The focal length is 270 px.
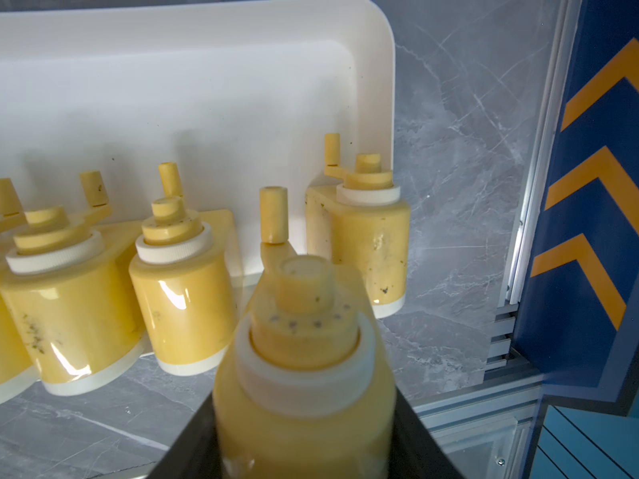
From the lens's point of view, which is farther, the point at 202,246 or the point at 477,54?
the point at 477,54

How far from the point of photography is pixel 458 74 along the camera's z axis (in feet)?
0.70

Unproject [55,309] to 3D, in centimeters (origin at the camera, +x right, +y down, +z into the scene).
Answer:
(-11.6, 2.9, 11.2)

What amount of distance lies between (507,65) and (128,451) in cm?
46.0

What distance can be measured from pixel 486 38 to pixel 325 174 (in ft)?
0.53

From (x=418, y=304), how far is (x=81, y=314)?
262mm

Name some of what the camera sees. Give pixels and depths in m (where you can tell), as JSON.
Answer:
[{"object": "yellow pencil sharpener", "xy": [304, 365]}, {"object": "white storage box", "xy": [161, 82], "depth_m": 0.164}]

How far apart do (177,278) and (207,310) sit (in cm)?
2.2

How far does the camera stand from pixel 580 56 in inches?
10.85

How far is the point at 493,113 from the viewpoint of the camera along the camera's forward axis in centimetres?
22.9

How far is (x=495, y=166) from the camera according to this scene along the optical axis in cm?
24.6

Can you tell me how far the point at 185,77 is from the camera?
6.55 inches

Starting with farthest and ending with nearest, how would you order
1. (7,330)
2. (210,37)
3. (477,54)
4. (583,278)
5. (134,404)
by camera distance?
(583,278)
(134,404)
(477,54)
(210,37)
(7,330)

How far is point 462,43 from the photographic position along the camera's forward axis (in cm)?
20.6

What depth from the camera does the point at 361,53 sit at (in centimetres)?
17.9

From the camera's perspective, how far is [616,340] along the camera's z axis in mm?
282

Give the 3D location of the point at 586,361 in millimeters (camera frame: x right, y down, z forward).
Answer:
(289, 124, 311)

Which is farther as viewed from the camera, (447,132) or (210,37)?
(447,132)
